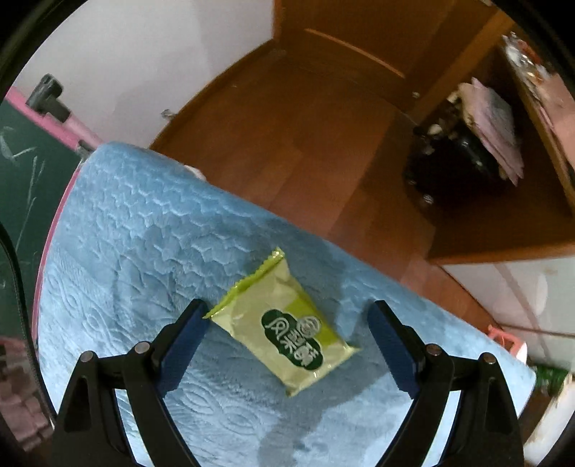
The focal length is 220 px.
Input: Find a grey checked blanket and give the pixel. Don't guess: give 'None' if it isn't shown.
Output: None
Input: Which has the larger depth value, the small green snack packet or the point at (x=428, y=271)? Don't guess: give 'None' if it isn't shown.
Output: The point at (x=428, y=271)
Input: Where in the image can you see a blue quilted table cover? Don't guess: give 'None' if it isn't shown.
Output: (x=144, y=234)
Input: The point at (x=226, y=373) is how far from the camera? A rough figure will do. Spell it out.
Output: Ninety-six millimetres
